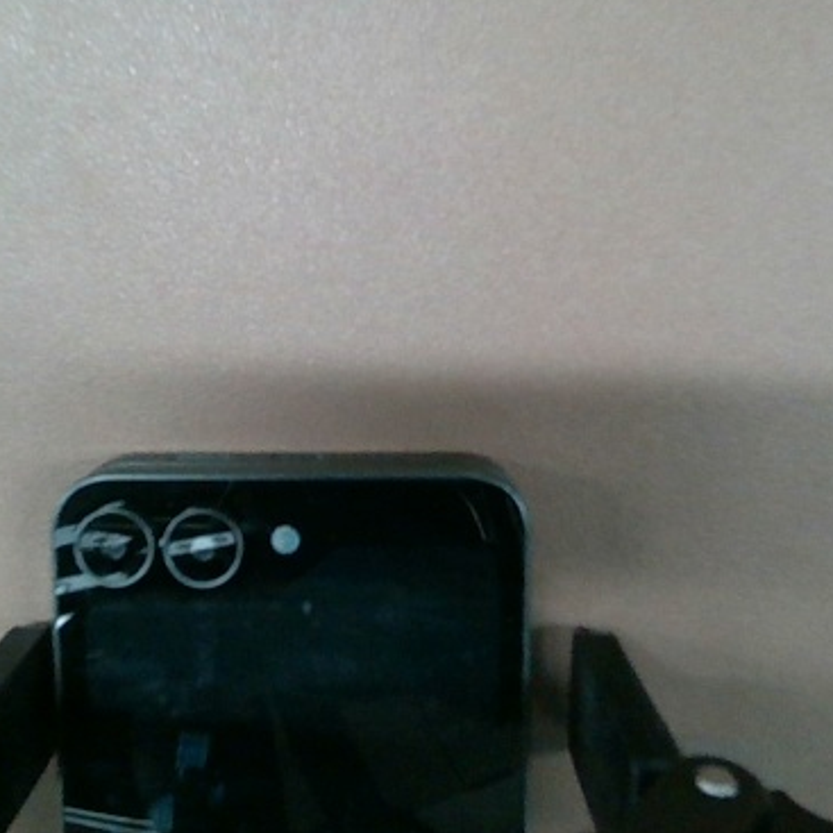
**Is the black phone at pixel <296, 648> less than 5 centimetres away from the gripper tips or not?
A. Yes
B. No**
A. Yes

